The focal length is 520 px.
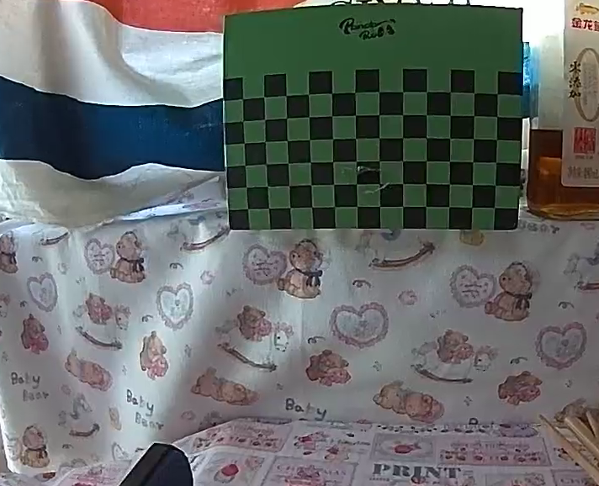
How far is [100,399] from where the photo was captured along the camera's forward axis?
1.274 ft

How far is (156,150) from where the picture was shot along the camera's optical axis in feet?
1.236

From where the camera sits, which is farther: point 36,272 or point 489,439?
point 36,272

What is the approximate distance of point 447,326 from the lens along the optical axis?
307mm

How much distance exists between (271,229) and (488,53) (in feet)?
0.550

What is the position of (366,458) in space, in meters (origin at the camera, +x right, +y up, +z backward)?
(0.039, -0.135, -0.302)

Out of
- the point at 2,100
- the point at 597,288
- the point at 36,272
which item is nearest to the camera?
the point at 597,288

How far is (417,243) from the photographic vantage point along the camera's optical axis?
0.309m

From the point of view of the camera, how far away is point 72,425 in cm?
40.5

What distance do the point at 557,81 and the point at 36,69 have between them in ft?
1.242

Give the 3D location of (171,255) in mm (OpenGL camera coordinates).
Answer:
(-89, -7, -351)

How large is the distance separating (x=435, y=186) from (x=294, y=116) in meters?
0.089

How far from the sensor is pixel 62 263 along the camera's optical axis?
0.371 m

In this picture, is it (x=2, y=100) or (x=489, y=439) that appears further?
(x=2, y=100)

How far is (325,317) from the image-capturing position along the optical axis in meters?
0.324

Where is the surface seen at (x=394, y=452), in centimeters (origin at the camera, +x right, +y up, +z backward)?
(5.7, -13.3, -30.6)

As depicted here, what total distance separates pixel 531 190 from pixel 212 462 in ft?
0.908

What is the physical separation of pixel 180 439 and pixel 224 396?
0.048 meters

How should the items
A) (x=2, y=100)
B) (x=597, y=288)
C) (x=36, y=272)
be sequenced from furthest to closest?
1. (x=36, y=272)
2. (x=2, y=100)
3. (x=597, y=288)

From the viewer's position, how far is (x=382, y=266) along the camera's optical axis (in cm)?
31.2

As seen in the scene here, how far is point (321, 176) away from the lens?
11.59 inches

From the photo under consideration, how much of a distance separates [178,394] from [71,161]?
0.637ft

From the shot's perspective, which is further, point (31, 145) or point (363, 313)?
point (31, 145)
